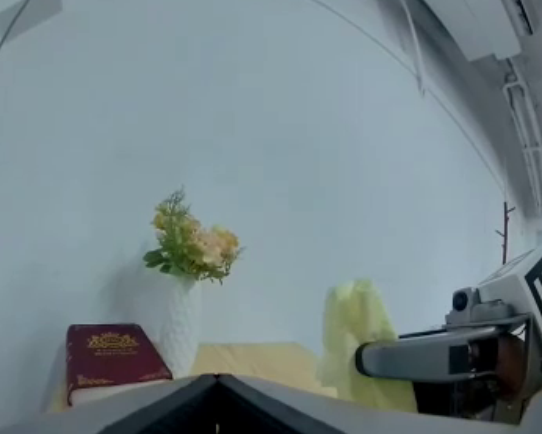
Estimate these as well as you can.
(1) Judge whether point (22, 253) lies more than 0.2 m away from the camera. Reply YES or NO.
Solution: YES
